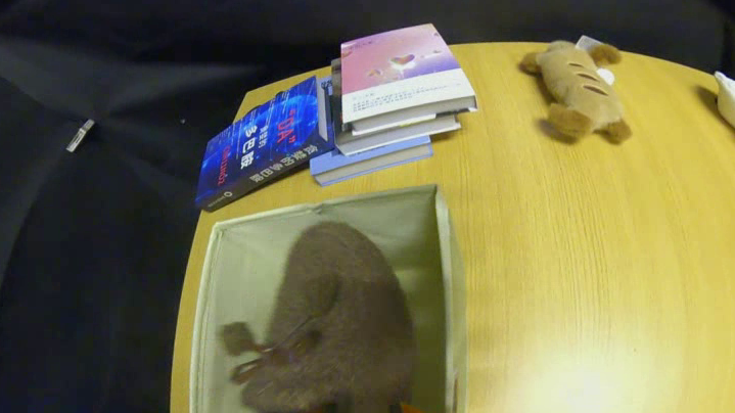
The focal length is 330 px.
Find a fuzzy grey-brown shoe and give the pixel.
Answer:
(338, 328)

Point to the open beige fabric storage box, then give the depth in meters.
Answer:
(222, 306), 0.247 meters

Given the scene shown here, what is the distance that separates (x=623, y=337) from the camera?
0.246m

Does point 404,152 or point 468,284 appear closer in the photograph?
point 468,284

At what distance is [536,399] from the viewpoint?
0.250m

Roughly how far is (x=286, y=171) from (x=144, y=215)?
56.5 centimetres

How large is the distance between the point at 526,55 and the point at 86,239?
1023 mm

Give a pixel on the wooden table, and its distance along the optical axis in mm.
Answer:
[621,285], 276 mm

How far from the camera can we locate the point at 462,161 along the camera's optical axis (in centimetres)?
43.2

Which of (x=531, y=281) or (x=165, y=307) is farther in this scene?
(x=165, y=307)

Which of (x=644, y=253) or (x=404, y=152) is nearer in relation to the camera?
(x=644, y=253)

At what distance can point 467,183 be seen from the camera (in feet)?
1.348

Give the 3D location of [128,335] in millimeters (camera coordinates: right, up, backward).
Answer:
(-594, -322, -611)

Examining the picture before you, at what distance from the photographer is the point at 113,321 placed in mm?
596

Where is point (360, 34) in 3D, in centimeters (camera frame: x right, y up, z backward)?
(-1.4, 44.2, -64.8)

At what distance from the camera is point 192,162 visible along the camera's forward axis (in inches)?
36.41

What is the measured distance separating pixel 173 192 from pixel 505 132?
86.4 centimetres

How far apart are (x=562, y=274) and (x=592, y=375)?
0.128 meters

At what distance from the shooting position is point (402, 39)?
48.1 cm

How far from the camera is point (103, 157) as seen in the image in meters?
0.712
